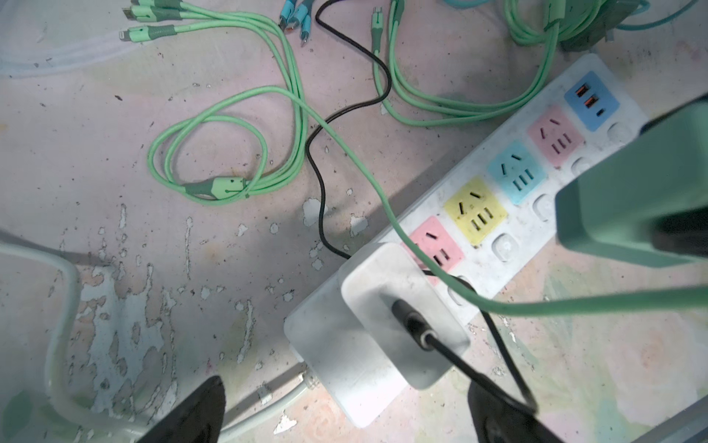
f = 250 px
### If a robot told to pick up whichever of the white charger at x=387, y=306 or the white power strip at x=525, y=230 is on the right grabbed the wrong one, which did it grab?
The white charger.

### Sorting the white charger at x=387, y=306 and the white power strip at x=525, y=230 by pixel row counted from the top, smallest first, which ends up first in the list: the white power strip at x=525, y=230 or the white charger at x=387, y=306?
The white power strip.

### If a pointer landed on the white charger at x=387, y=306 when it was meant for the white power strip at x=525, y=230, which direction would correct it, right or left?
Right.

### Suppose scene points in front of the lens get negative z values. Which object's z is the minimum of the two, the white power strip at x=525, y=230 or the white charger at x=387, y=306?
The white power strip.

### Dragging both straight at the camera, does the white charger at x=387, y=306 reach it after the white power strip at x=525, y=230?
No.

